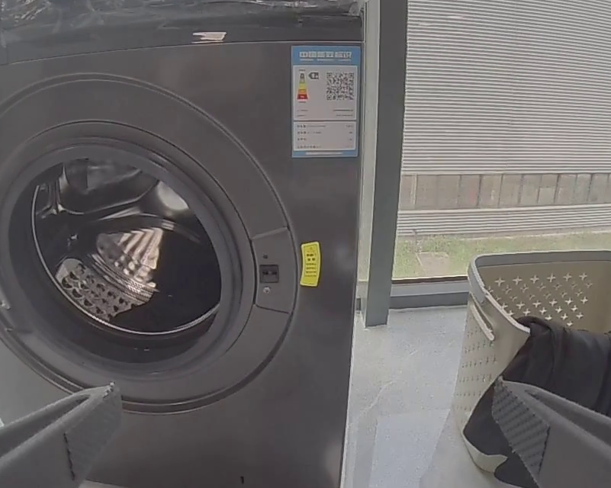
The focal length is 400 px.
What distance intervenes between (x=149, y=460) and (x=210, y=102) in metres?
0.576

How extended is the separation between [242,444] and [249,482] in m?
0.108

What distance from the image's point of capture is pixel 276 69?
355 mm

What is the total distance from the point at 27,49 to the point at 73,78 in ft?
0.211

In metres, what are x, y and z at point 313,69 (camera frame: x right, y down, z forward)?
(0.008, -0.167, 0.357)

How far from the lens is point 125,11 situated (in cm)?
31.6

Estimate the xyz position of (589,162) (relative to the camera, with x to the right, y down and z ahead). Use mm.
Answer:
(901, -233, 1077)

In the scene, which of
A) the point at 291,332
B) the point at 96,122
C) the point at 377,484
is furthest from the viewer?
the point at 377,484

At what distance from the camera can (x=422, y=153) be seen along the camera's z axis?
3.449ft

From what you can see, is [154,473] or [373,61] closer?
[154,473]

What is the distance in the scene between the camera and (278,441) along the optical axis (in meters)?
0.575

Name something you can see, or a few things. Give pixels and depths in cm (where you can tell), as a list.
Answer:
- dark drum (125, 261)
- grey washing machine (179, 47): 34.1 cm
- dark garment (564, 359): 49.8 cm

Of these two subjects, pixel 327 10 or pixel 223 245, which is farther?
pixel 223 245

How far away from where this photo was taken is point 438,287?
1214mm

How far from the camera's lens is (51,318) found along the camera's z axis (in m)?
0.501

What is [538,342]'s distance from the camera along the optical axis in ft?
1.655

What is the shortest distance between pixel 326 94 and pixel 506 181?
3.095ft

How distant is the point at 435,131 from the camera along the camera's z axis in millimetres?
1025
